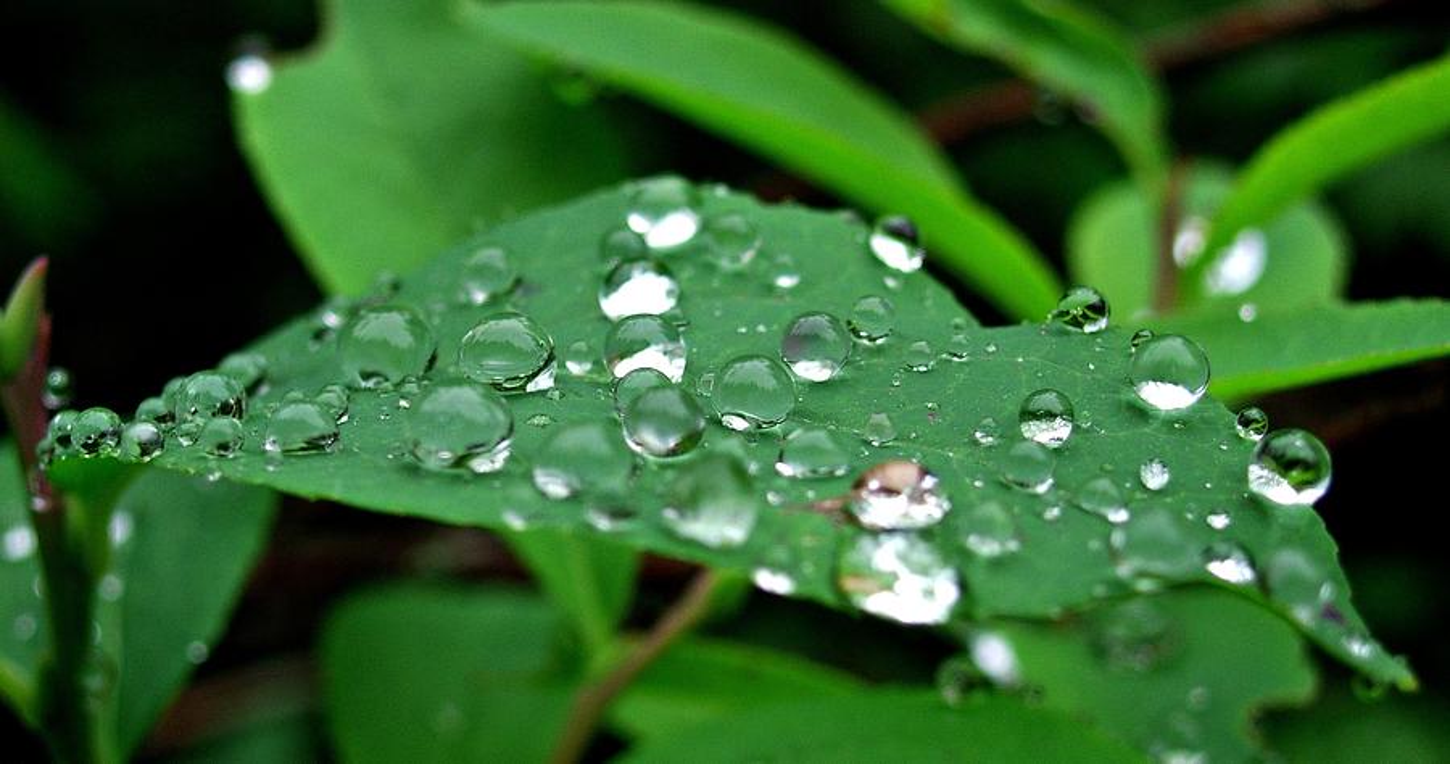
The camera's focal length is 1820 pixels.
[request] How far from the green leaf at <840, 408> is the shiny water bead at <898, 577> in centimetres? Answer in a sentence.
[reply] The distance from the shiny water bead at <898, 577> to the green leaf at <840, 408> is 1.0 cm.
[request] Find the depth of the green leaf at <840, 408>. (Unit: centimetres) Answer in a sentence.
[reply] Along the camera's viewing axis, the green leaf at <840, 408> is 7.0 cm out.
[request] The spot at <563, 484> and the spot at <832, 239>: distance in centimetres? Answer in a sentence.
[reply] In the real scene, the spot at <563, 484> and the spot at <832, 239> are separated by 2.4 cm, point to point.
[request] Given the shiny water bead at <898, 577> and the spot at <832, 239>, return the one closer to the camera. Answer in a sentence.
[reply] Of the shiny water bead at <898, 577> and the spot at <832, 239>, the lower depth value goes to the shiny water bead at <898, 577>.
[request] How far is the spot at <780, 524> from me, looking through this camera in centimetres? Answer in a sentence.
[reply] From the viewpoint of this photo, the spot at <780, 524> is 6.2 cm away.
